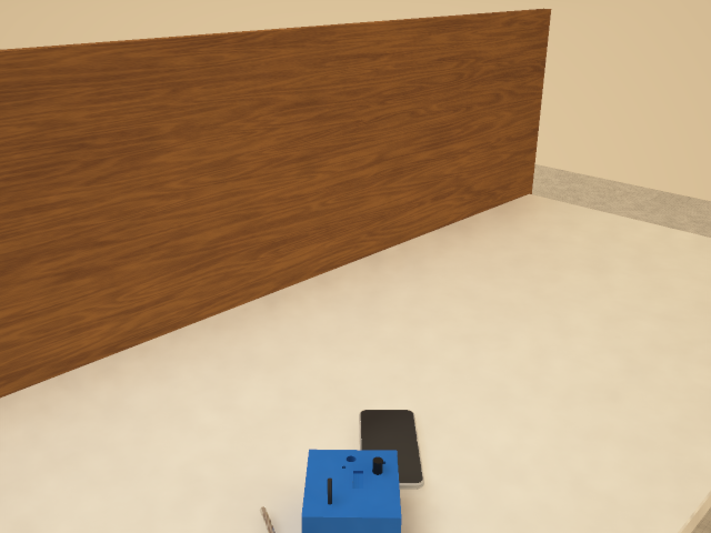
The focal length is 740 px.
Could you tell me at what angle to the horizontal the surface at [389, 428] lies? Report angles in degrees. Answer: 0
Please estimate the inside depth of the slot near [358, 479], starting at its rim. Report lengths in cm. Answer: 0.3
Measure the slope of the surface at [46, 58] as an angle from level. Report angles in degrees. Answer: 90
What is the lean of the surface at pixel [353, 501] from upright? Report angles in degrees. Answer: 90
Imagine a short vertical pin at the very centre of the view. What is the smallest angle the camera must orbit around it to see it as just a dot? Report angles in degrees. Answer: 67
